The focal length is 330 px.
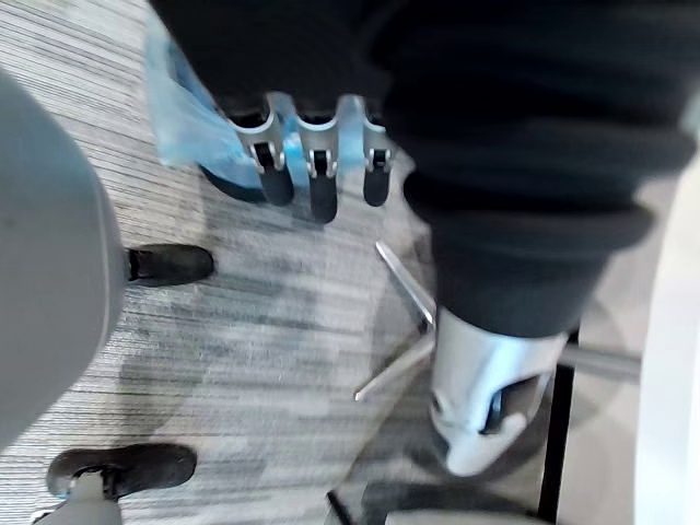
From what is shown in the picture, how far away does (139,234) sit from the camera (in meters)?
0.51

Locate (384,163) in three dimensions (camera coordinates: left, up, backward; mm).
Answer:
(-12, 53, -162)

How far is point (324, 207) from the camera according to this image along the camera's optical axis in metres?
0.17

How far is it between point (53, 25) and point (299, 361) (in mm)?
630

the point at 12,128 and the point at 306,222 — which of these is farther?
the point at 306,222

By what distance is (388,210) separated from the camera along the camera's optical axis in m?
0.69

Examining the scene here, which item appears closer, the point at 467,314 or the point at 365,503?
the point at 467,314

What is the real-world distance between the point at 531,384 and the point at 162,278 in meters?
0.55

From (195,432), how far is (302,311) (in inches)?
10.31

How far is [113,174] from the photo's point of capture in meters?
0.49

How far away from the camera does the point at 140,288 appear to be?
0.51m

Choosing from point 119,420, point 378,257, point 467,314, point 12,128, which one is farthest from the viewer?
point 378,257

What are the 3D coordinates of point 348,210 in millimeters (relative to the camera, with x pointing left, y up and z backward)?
(24, 120, -656)

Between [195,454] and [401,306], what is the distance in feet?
1.50

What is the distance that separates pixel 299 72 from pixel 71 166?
0.16 m

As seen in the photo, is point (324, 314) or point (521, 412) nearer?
point (521, 412)

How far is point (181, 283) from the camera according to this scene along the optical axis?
0.53 metres

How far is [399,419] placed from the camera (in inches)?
27.87

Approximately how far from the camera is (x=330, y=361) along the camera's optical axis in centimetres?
64.4

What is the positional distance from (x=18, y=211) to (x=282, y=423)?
22.30 inches

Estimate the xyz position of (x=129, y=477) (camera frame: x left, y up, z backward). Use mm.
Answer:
(339, -304, -485)

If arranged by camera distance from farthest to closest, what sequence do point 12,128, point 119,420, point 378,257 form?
point 378,257 > point 119,420 > point 12,128

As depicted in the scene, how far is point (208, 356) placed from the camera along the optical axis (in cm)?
55.3
